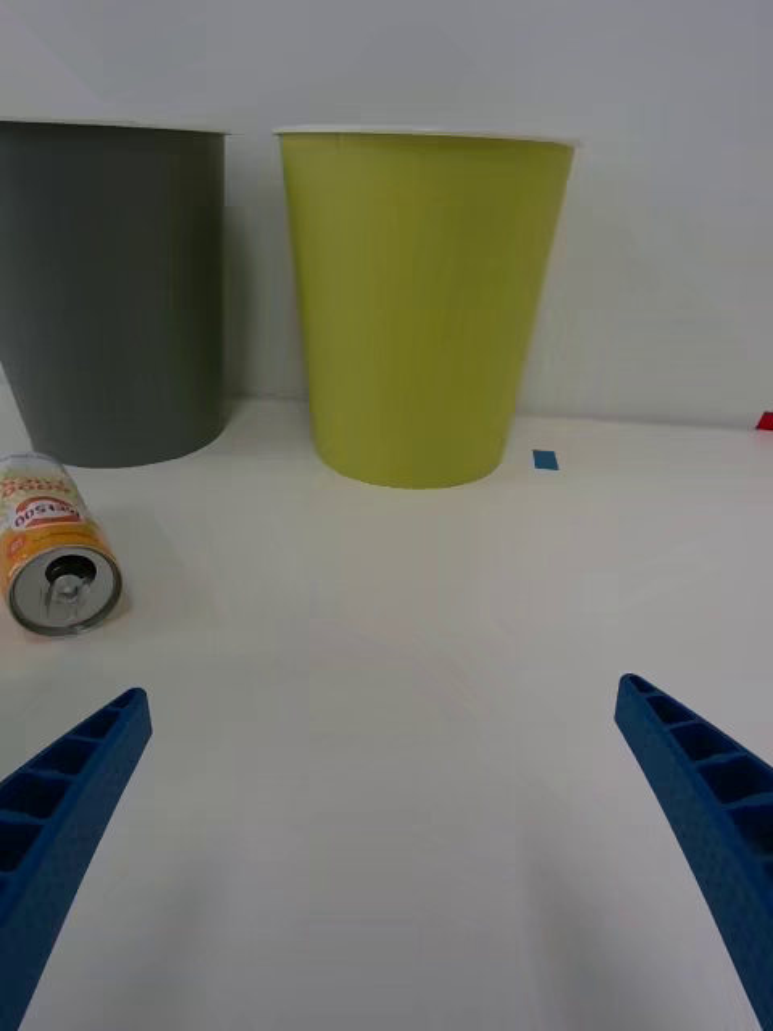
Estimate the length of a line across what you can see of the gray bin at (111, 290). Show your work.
True size ~ 22.8 cm
Edges: (113, 126), (113, 467)
Apparent size = 467 - 126 = 341 px
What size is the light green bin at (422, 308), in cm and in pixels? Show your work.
True size ~ 22.8 cm
Edges: (426, 134), (426, 488)
Apparent size = 488 - 134 = 354 px
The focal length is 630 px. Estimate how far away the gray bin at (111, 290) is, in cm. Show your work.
Depth = focal length * true size / apparent size = 630 * 22.8 / 341 = 42.1 cm
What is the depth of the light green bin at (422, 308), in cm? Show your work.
Depth = focal length * true size / apparent size = 630 * 22.8 / 354 = 40.6 cm
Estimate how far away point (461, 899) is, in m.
0.212
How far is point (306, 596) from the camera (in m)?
0.354
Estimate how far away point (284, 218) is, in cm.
53.6
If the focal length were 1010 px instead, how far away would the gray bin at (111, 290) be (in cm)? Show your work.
Depth = focal length * true size / apparent size = 1010 * 22.8 / 341 = 67.5 cm
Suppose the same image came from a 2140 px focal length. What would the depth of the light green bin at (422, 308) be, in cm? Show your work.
Depth = focal length * true size / apparent size = 2140 * 22.8 / 354 = 137.8 cm
